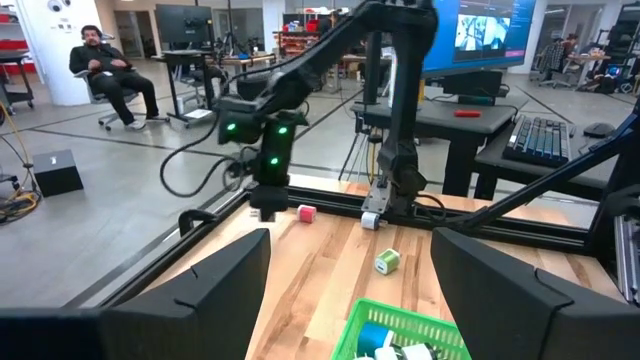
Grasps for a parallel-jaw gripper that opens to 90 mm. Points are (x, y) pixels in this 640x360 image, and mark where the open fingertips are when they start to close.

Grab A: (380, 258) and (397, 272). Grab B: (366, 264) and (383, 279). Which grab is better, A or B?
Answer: A

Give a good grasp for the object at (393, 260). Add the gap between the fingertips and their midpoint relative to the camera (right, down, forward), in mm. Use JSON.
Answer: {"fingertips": [[373, 276], [406, 258]], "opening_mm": 81, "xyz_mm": [116, 145, 556]}

